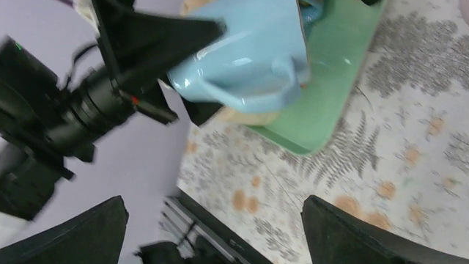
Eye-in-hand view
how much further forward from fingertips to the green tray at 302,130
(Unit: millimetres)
about 237 mm
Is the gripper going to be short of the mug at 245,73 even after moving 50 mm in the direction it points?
yep
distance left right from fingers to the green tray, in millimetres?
right 121 mm
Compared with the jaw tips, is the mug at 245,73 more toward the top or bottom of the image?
top
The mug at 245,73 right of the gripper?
yep
